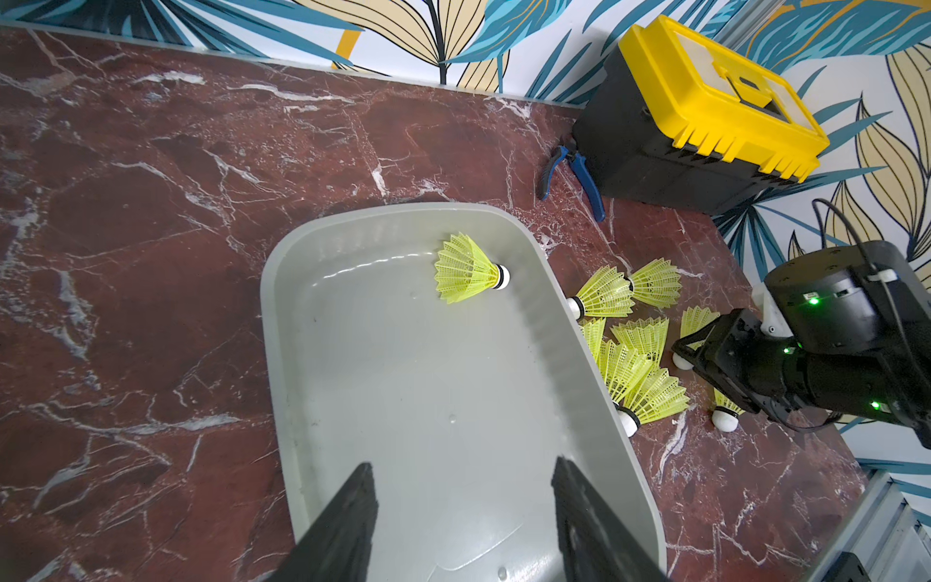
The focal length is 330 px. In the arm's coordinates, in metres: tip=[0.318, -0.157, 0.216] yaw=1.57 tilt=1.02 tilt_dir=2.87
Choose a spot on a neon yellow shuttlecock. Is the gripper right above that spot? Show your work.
Neon yellow shuttlecock: at (654, 282)
Spot straight below the gripper: (362, 477)
Offset right in the picture: about 0.342 m
Offset up in the picture: about 0.213 m
Picture right, in the arm's axes = (cos(yaw), sin(yaw)) = (cos(1.57), sin(1.57)) = (0.001, 1.000)
Picture up, in the arm's axes = (-sin(yaw), cos(yaw)) = (-1.000, 0.001)
Move = offset right * picture right + offset up * picture up = 0.342 * (0.001, 1.000) + 0.213 * (-1.000, 0.001) = (-0.213, 0.342) m
Target = tip + move = (0.318, -0.157) + (-0.213, 0.342) = (0.105, 0.185) m
Length of the move = sqrt((-0.213)^2 + 0.342^2) = 0.403 m
Lined up (within 0.02 m)? 0.403 >= 0.02, so no
